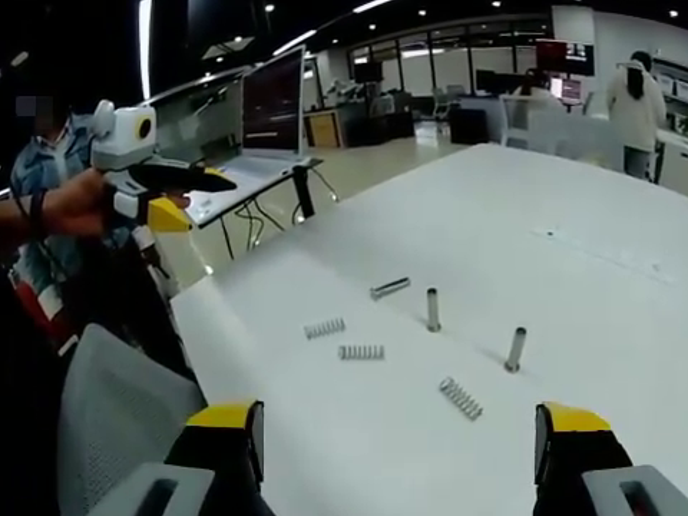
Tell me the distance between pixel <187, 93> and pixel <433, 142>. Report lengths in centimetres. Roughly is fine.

Around 494 centimetres.

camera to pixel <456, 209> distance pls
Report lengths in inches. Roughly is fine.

24 inches, roughly.

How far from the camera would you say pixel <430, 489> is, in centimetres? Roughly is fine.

About 19 centimetres.

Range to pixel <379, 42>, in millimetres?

It's 5004 millimetres away.

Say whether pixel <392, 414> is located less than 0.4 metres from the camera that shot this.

Yes.

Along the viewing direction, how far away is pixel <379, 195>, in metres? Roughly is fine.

Depth: 0.75 metres.

